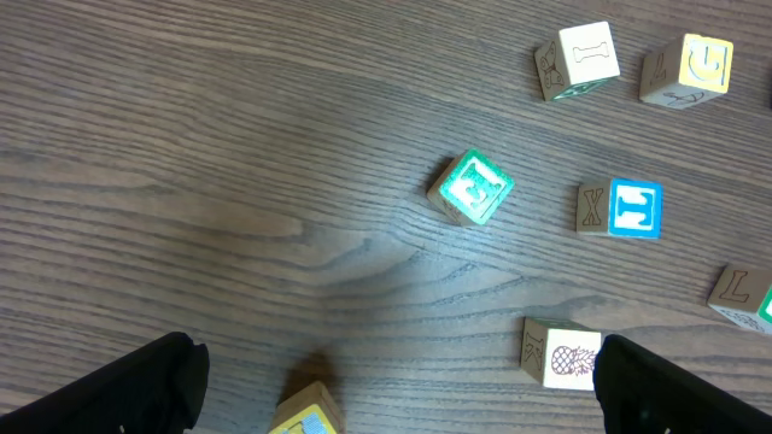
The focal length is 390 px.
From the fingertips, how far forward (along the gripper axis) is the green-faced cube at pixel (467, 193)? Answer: 11.6 cm
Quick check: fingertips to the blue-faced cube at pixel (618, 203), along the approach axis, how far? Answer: 12.1 cm
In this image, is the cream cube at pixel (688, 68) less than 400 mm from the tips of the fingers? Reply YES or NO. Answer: YES
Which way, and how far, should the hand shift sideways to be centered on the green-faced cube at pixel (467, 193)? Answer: 4.2 cm to the right
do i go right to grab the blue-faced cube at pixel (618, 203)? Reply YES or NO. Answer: YES
